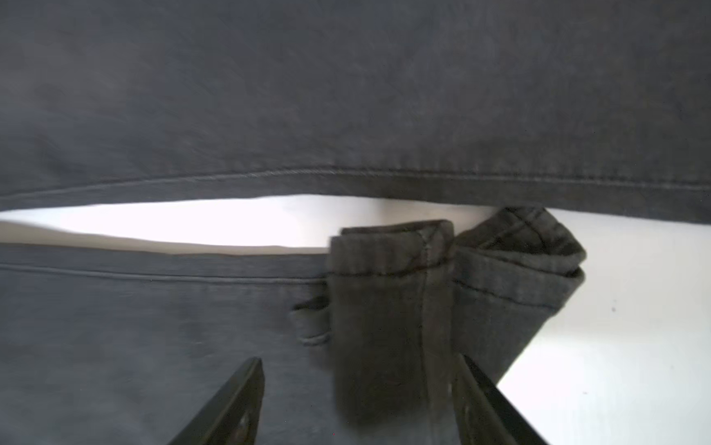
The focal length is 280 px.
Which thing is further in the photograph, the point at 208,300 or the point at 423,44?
the point at 208,300

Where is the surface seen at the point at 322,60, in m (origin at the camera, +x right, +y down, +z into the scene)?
(-0.016, -0.076, 0.137)

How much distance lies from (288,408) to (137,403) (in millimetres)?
82

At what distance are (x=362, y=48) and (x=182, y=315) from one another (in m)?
0.161

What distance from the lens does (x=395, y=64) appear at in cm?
13.1

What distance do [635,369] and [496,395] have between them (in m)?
0.119

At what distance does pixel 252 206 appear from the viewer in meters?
0.147

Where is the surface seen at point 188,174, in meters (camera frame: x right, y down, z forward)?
(-0.090, -0.024, 0.148)

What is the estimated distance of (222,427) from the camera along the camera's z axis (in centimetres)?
6.7

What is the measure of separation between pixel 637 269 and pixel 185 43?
0.258m

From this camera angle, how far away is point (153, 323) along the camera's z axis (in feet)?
0.494

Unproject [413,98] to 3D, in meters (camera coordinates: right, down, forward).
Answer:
(0.027, -0.055, 0.129)

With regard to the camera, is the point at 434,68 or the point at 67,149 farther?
the point at 67,149

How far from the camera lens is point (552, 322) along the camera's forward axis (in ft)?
0.462

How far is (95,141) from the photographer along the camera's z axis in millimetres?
153

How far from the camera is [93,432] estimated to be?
15.2 cm

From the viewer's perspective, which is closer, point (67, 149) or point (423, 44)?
point (423, 44)

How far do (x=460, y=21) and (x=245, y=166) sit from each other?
124mm

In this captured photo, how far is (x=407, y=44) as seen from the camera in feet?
0.425

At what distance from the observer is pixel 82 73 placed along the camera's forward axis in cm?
15.5

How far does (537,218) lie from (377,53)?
0.108m
